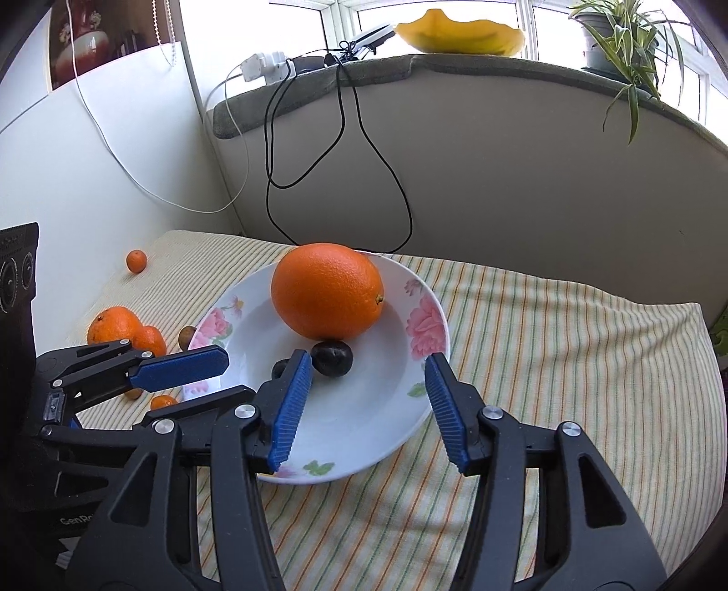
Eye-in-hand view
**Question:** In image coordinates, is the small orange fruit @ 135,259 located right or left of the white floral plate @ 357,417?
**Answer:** left

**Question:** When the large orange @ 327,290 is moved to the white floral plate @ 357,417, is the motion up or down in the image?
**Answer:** down

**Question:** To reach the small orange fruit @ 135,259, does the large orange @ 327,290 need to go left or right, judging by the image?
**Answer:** left

